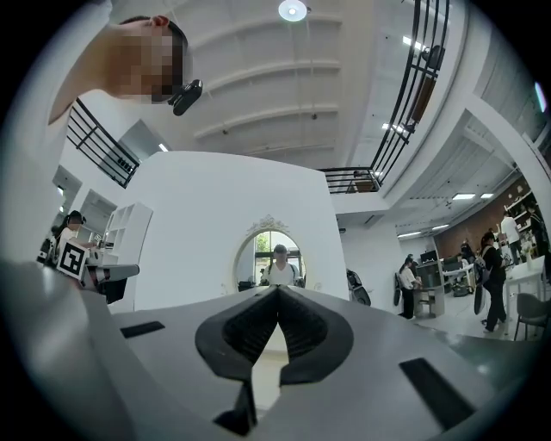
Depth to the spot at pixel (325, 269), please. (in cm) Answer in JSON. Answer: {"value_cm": 72.2}
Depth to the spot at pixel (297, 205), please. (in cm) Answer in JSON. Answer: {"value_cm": 93.8}
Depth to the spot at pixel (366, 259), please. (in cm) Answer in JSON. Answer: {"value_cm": 342.9}
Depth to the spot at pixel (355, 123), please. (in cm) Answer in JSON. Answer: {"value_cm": 322.0}
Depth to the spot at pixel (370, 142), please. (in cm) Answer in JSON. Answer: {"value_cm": 378.5}
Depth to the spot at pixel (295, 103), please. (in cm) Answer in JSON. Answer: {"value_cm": 347.6}
